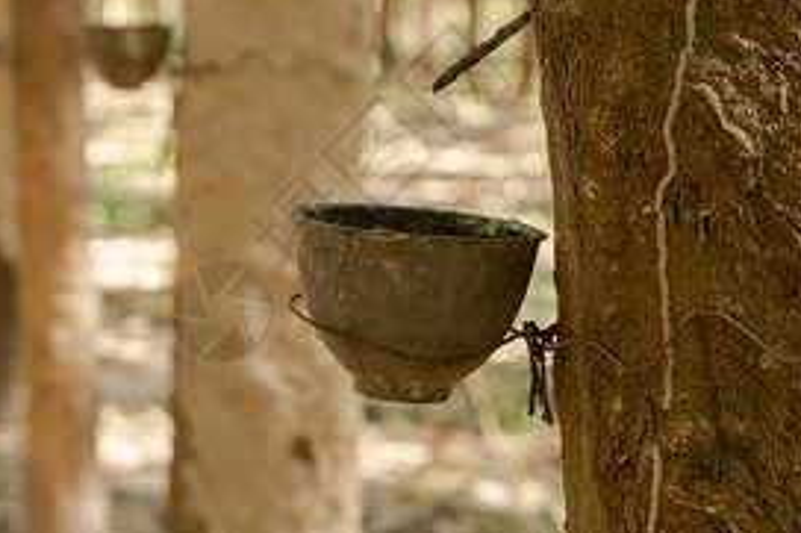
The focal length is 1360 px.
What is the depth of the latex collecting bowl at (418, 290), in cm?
140.4
